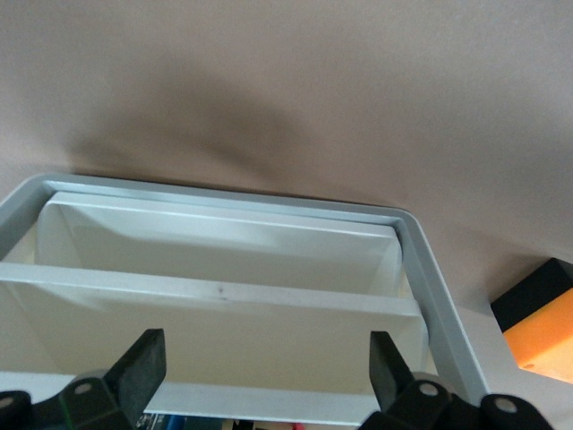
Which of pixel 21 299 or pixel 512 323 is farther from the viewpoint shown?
pixel 512 323

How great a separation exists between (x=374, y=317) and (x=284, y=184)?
11.4 centimetres

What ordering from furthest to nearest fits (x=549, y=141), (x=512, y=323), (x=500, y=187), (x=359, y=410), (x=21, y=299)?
(x=512, y=323) → (x=500, y=187) → (x=549, y=141) → (x=21, y=299) → (x=359, y=410)

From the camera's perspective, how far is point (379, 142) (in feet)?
0.766

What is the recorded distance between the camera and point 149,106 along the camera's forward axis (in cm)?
22.5

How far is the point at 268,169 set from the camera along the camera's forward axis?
0.830 feet

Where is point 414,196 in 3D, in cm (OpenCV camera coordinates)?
(9.4, -1.7, 26.1)

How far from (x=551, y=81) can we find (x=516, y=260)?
158mm

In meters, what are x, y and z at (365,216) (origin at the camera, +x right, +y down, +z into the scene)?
(0.057, -0.002, 0.260)

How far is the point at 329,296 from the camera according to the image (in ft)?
0.679

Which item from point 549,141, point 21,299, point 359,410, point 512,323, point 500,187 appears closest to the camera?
point 359,410

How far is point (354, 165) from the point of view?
24.6 centimetres

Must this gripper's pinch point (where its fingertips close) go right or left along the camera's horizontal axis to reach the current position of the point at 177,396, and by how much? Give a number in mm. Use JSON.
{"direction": "left", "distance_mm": 45}

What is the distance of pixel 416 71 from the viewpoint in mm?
202

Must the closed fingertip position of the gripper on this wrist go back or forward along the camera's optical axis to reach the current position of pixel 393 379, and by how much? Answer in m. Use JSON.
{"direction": "back", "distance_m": 0.047}

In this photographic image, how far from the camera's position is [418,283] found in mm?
224

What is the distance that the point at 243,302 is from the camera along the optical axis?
0.652 ft

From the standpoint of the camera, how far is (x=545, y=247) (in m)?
0.288

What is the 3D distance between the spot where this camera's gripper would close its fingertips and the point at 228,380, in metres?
0.109

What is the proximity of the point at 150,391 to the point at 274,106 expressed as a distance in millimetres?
169

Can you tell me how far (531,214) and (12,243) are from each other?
363 mm

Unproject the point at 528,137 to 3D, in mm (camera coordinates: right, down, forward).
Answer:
(157, -53, 226)

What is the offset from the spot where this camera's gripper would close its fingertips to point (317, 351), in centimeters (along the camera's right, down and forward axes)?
(2.9, 2.6, 6.6)

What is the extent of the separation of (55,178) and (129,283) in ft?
0.366

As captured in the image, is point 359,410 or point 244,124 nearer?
point 359,410

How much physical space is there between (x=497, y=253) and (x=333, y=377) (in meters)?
0.175
